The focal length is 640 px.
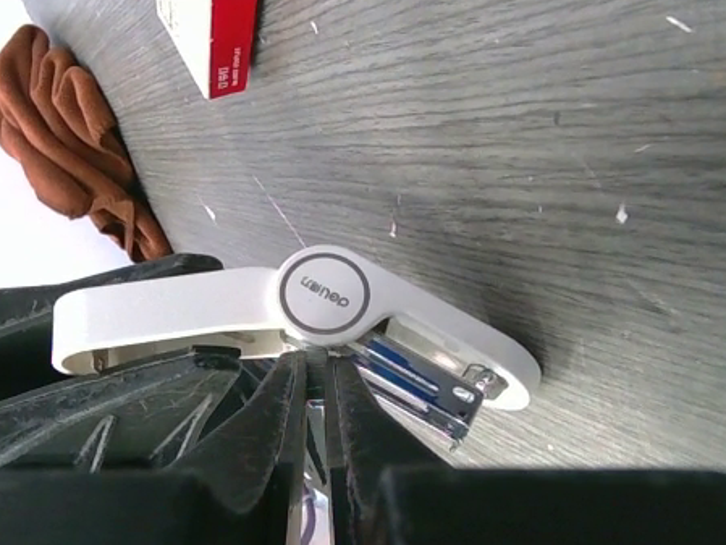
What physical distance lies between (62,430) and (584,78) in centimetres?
13.6

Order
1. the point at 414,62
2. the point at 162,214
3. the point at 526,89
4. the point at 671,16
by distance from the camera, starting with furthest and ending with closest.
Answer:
the point at 162,214 → the point at 414,62 → the point at 526,89 → the point at 671,16

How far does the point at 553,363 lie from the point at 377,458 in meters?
0.07

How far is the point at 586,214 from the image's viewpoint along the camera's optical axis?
0.12 metres

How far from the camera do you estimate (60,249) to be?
2.125ft

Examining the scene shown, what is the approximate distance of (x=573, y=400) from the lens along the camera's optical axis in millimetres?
148

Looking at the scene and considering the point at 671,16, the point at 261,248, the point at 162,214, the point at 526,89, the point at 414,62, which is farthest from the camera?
the point at 162,214

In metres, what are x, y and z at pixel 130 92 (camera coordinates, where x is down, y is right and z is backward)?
(-0.106, -0.138, -0.370)

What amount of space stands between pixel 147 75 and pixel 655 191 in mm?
283

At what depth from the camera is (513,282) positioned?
0.15 meters

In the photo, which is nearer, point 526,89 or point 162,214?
point 526,89

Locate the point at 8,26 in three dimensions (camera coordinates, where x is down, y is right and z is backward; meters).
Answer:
(-0.231, -0.333, -0.582)

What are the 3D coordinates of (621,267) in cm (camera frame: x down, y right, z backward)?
(-0.1, 4.6, -11.7)

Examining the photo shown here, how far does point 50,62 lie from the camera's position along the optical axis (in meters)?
0.45

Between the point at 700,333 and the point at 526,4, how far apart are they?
0.06m

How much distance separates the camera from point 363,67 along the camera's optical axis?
0.16 m

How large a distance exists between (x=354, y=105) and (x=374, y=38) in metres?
0.02

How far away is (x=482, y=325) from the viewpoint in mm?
152

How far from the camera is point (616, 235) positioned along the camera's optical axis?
114mm

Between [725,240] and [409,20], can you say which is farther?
[409,20]

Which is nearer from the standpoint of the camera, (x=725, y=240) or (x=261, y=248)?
(x=725, y=240)

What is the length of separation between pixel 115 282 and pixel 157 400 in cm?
3.1

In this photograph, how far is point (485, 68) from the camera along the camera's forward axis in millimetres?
122
